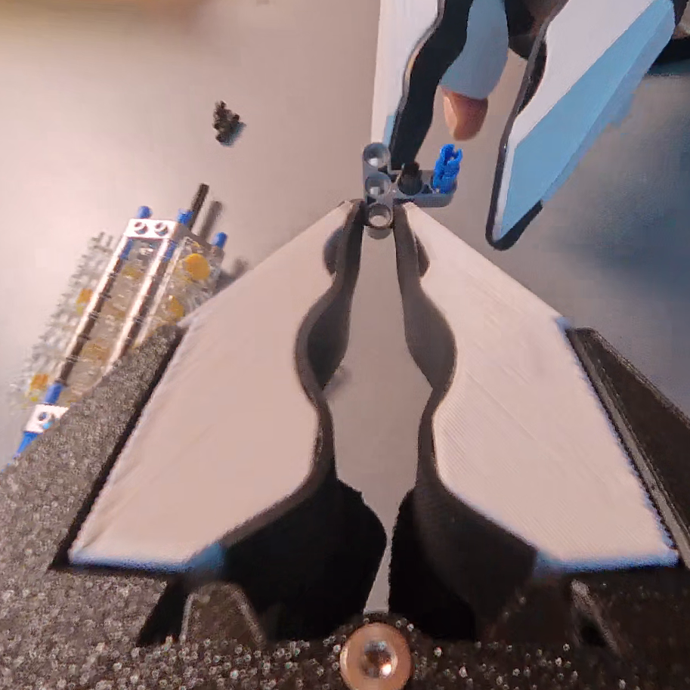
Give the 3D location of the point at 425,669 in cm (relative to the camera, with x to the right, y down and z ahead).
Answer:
(0.7, 2.7, 5.5)

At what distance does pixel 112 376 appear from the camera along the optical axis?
0.091 m

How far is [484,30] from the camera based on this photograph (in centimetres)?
17.7

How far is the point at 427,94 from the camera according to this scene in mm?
162

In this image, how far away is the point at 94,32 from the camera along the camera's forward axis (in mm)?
335

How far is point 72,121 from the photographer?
298mm

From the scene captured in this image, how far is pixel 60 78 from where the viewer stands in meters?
0.317

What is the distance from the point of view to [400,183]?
0.145 m

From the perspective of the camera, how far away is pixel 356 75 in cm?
28.5

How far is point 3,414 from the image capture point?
221 mm
